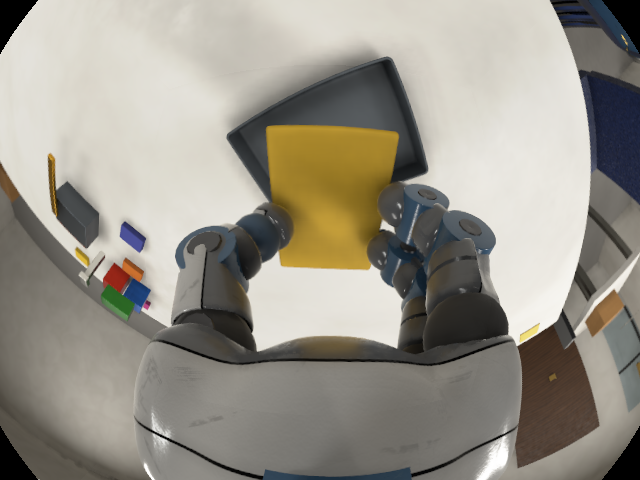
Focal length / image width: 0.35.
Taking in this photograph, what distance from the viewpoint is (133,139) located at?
219 mm

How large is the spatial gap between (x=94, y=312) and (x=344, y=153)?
482.3cm

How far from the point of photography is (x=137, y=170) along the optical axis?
25.2cm

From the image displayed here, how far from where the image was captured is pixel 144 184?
0.881 feet

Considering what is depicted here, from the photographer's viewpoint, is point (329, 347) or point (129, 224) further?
point (129, 224)

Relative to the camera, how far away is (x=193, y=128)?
0.724 ft

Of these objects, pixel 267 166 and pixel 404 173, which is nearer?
pixel 404 173

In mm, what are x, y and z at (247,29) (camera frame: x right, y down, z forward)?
(-75, -218, 149)

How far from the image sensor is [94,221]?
0.968 ft

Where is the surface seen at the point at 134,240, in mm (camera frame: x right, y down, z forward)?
(-360, 1, 329)

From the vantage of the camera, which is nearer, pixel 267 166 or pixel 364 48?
pixel 364 48

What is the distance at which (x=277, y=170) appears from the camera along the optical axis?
10.1 cm

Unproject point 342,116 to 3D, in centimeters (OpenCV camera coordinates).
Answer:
(2.4, -13.2, 21.3)

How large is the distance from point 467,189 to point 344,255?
0.241m

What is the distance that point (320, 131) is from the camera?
8.8 cm

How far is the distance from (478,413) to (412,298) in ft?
0.221

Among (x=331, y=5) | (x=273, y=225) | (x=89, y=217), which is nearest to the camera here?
(x=273, y=225)

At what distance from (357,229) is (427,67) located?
207mm

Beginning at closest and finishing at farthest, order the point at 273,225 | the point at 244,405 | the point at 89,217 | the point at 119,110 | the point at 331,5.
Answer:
the point at 244,405 → the point at 273,225 → the point at 331,5 → the point at 119,110 → the point at 89,217

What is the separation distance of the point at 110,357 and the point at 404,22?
15.736ft

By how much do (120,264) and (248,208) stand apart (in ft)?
1.433

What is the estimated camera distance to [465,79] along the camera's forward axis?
16.8 centimetres

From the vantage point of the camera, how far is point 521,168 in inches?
8.83
